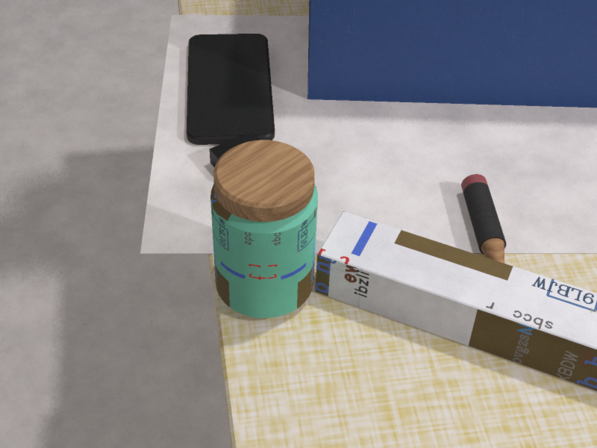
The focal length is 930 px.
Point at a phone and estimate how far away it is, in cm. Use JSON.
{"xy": [228, 88], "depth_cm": 76.1}
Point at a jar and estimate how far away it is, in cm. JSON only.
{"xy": [264, 228], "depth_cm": 54.0}
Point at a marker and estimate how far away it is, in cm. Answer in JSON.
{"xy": [483, 217], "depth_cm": 64.7}
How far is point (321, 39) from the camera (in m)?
0.726
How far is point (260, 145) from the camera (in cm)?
56.5
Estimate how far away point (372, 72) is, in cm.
74.7
